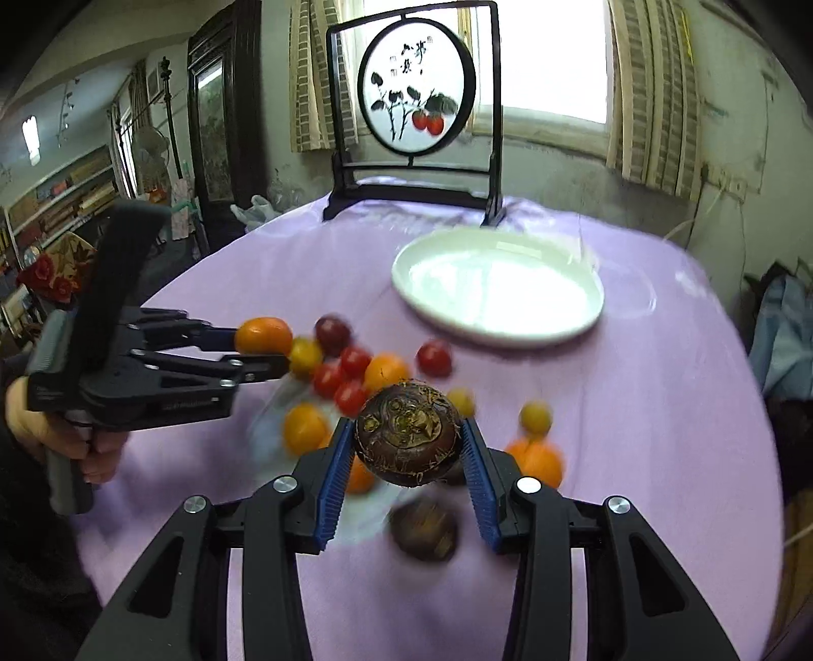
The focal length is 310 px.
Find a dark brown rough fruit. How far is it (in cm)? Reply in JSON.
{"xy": [408, 432], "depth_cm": 10.4}
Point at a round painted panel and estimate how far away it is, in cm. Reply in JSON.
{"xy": [417, 97], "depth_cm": 43.4}
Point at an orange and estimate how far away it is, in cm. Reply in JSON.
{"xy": [263, 336], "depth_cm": 20.5}
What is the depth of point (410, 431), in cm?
10.5
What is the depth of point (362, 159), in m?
1.212
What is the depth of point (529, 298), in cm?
35.4
